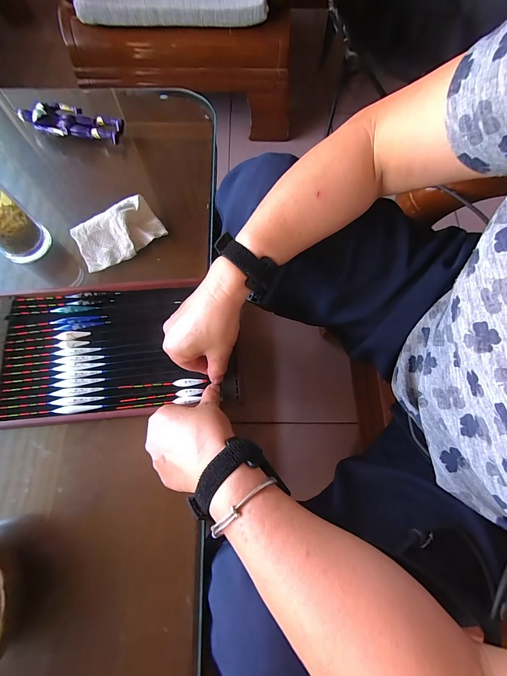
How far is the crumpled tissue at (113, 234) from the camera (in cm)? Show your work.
Edge pixels: (81, 255), (154, 214)
Actual span: about 12.7 cm
Apparent span = sqrt((154 - 81)^2 + (255 - 214)^2) = 84 px
Focal length: about 290 px
Distance = focal length * actual span / apparent span = 290 * 12.7 / 84 = 43.8 cm
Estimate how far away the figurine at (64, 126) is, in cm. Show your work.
Edge pixels: (18, 109), (122, 135)
Actual span: about 18.3 cm
Apparent span = sqrt((122 - 18)^2 + (135 - 109)^2) = 107 px
Distance = focal length * actual span / apparent span = 290 * 18.3 / 107 = 49.6 cm
